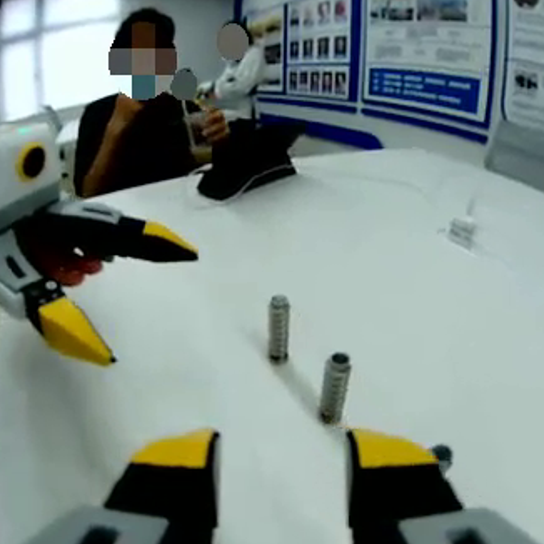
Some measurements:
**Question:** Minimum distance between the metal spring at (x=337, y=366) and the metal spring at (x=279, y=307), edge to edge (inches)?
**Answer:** 2

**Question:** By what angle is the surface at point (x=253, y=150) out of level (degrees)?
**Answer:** 61

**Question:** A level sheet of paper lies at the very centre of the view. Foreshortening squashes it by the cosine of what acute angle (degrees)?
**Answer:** 59

